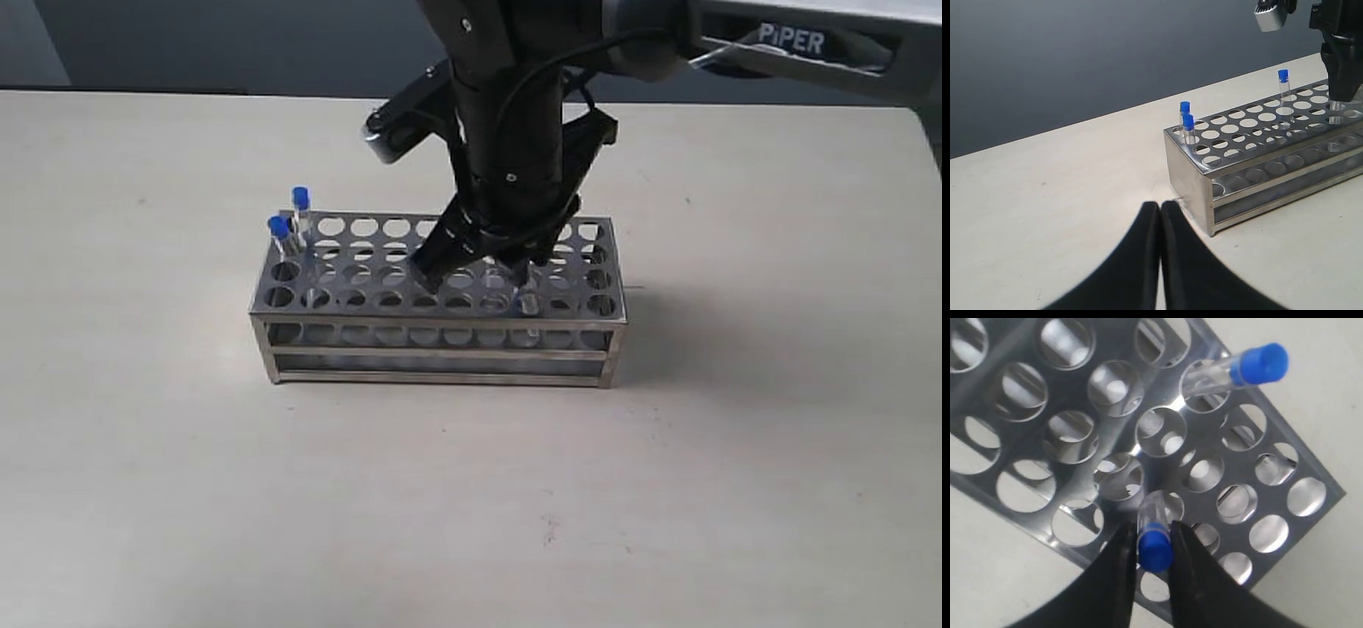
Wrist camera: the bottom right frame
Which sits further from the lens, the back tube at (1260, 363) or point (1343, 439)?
point (1343, 439)

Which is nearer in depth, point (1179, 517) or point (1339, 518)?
point (1179, 517)

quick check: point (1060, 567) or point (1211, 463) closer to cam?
point (1211, 463)

